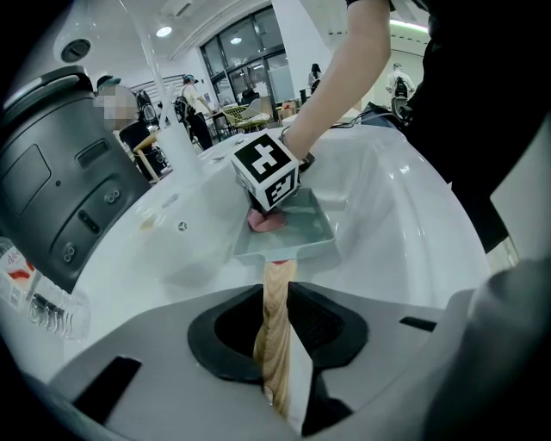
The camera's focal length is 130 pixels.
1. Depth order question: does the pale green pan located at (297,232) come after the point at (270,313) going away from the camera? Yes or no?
yes
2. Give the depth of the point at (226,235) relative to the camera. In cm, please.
28.2 cm
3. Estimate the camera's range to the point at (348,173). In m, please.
0.280 m
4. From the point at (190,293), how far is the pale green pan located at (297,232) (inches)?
9.1 in
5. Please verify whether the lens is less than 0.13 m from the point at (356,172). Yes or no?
no
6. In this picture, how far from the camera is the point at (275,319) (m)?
0.093 m
